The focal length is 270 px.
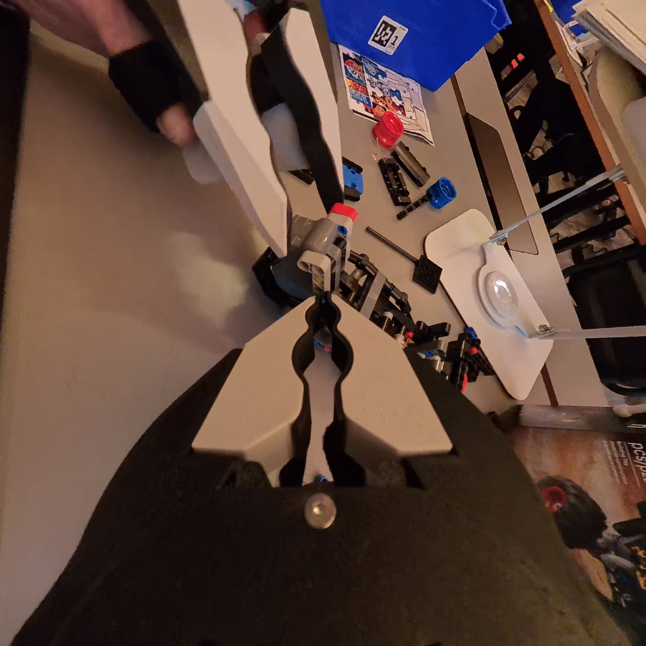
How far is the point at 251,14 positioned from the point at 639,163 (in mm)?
280

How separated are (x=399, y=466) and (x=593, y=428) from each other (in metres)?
0.255

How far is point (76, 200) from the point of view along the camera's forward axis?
0.533 ft

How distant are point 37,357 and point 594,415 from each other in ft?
1.310

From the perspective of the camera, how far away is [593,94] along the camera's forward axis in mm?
211

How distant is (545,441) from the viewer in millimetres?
239

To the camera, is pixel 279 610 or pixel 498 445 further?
pixel 498 445

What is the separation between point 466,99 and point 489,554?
25.56 inches

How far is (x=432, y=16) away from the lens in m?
0.314

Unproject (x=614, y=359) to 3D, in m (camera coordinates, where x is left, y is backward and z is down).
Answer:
(-1.093, -1.016, 0.138)

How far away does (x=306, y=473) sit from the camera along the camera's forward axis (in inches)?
7.30

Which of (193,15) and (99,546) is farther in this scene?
(193,15)

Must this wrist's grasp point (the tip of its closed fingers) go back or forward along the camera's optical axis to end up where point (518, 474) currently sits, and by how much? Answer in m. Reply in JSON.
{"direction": "back", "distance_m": 0.093}

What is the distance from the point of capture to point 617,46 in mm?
192

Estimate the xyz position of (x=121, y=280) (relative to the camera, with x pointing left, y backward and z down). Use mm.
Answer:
(121, -163, -26)

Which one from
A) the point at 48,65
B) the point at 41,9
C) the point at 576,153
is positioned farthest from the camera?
the point at 576,153

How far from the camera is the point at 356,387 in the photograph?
0.262 ft

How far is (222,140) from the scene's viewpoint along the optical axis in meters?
0.107

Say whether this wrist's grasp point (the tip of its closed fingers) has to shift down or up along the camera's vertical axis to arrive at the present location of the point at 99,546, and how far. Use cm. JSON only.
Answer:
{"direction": "down", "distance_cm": 5.4}

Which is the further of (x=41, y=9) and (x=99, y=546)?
(x=41, y=9)

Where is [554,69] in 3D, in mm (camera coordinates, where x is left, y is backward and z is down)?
(-1405, -1646, -1538)

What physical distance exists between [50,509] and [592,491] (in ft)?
1.151

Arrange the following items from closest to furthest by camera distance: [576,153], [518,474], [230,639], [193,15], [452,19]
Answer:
[230,639] → [518,474] → [193,15] → [452,19] → [576,153]

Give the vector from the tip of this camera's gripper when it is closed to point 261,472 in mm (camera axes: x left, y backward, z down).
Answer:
(14, 94, 47)

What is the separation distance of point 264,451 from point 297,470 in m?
0.135

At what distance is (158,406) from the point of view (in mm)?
156

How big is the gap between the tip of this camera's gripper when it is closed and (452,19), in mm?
412
